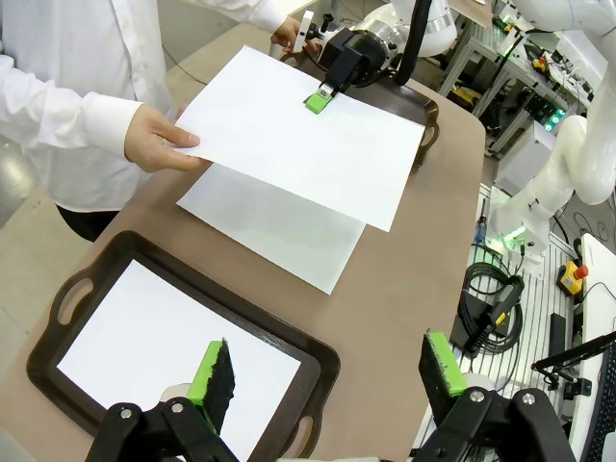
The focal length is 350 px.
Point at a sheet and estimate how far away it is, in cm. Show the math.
Position in the image: (300, 235)
Opposite edges: (197, 181), (347, 259)
Size in the image = sqrt((347 - 197)^2 + (259 - 181)^2) = 169 px
Real size: about 29.5 cm
Depth = focal length * real size / size in the image = 350 * 29.5 / 169 = 61.1 cm
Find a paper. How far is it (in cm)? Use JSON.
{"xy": [146, 337], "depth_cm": 44.4}
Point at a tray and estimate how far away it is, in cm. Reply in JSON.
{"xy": [309, 390], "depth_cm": 46.6}
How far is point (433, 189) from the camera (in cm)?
71.9
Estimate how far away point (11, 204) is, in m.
1.365
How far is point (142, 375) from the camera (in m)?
0.416
